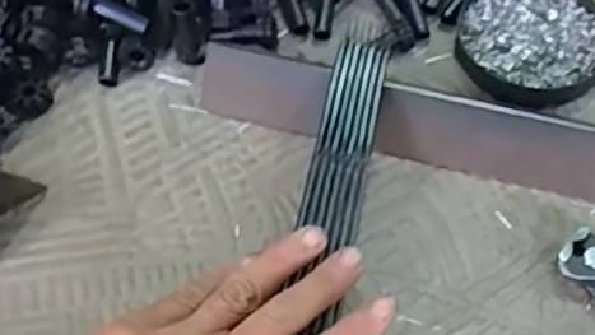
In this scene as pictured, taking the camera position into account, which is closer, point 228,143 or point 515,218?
point 515,218

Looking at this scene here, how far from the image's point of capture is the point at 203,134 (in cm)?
39.7

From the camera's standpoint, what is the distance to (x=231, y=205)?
369 mm

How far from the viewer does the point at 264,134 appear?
39.4 centimetres

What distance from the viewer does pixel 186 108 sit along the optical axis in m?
0.406

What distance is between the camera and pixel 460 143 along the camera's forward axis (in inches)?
14.63

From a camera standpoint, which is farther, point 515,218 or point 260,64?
point 260,64

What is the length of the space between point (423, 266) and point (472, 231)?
0.032 m

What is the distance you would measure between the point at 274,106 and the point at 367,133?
56 mm

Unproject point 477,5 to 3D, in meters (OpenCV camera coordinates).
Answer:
(0.103, -0.092, 0.420)

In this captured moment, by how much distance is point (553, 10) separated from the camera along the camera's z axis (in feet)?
1.373

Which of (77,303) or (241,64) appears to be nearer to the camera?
(77,303)

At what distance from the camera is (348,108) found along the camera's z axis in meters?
0.367

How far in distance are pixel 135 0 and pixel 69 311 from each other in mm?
174

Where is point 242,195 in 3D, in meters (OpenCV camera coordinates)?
(-0.026, 0.014, 0.372)

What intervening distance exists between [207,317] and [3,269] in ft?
0.353

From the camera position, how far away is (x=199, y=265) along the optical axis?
13.96 inches

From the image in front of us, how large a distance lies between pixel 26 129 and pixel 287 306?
0.182m

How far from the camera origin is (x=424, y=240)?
34.9cm

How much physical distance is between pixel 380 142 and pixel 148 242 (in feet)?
0.410

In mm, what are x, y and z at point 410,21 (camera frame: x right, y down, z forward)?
(65, -82, 422)
